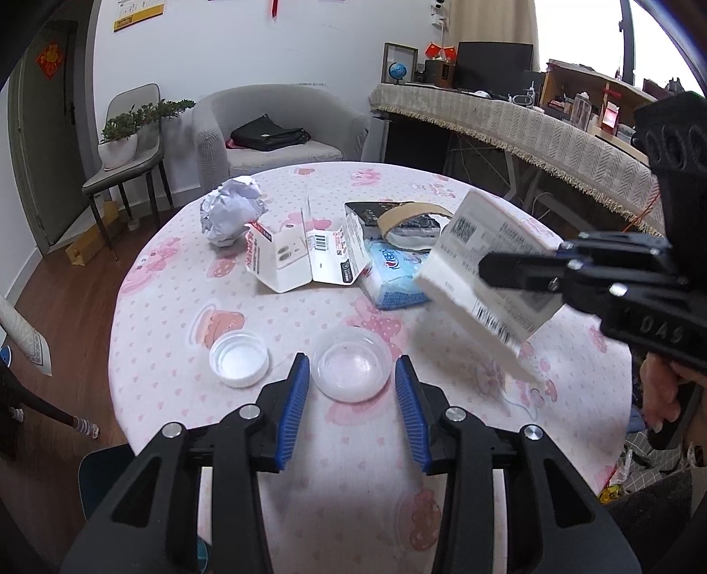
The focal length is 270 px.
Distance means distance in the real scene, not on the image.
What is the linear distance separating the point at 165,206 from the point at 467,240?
70.30 inches

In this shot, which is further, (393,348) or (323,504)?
(393,348)

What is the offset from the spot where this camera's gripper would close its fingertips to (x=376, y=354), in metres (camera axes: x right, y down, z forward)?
(0.014, -0.001, 0.013)

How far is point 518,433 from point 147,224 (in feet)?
5.784

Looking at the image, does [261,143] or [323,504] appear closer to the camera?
[323,504]

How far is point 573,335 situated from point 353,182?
0.301 meters

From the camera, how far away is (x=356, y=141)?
101.5cm

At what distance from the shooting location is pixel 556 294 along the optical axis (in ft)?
0.314

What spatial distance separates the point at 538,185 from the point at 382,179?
982 mm

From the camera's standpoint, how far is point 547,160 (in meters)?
0.610

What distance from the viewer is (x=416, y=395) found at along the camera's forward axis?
0.090 m

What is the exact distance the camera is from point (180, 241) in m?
0.212

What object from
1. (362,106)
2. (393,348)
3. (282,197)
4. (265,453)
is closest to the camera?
(265,453)

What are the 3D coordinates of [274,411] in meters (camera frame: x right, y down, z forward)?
(-0.025, 0.039, 0.081)

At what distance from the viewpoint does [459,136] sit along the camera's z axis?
4.626 ft

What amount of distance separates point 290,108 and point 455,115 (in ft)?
2.647

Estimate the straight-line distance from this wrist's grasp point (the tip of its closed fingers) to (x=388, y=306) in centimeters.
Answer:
5.1

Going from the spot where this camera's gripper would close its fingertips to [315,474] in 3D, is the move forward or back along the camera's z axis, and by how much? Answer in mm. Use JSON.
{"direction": "back", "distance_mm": 35}

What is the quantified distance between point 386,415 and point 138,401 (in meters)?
0.132

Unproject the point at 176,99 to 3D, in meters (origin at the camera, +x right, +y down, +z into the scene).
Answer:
(-0.947, -1.053, 0.959)

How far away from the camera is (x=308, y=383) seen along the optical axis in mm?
124

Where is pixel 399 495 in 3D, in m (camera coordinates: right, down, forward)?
(0.020, 0.086, 0.090)

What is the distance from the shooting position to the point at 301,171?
1.157ft

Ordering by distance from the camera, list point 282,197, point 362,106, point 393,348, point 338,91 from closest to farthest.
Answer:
point 393,348 < point 282,197 < point 338,91 < point 362,106

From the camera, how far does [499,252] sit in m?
0.116

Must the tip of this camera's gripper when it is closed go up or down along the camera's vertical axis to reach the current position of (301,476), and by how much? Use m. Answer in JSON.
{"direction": "down", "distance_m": 0.043}
